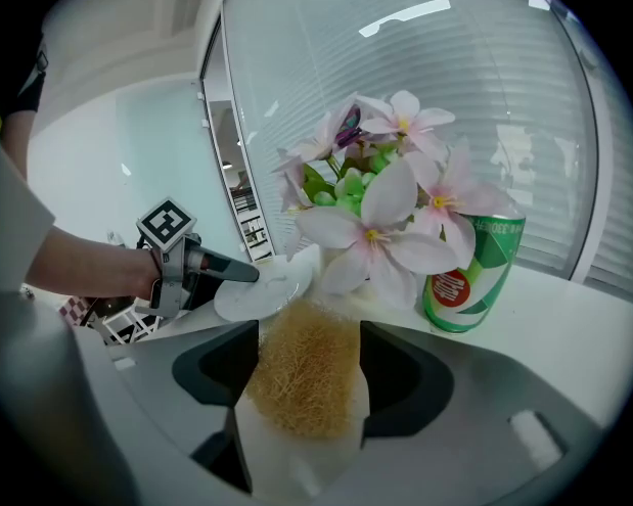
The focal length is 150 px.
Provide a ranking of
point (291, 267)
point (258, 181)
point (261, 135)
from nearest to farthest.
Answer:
point (291, 267), point (261, 135), point (258, 181)

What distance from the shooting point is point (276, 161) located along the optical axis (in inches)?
21.27

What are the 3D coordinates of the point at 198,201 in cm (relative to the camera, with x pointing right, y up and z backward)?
(-117.6, 50.6, -126.8)

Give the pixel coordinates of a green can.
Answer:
[470, 275]

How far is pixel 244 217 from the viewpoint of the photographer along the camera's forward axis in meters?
1.897

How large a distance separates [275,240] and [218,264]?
2.239 ft

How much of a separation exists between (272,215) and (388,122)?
745 mm

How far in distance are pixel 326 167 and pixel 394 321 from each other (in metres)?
0.400

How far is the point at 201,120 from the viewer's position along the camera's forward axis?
1019mm

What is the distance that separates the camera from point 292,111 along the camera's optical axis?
37.2 centimetres

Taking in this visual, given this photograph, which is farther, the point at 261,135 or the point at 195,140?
the point at 195,140

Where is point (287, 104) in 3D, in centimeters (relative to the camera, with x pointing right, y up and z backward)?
(-8.8, 47.1, -36.7)

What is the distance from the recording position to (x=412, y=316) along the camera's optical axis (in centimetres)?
13.4

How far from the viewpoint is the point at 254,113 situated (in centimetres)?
49.6

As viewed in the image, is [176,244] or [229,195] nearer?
[176,244]

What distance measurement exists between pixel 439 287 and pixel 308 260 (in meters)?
0.207

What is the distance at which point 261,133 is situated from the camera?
52.6 centimetres

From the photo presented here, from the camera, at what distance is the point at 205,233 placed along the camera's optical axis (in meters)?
1.387
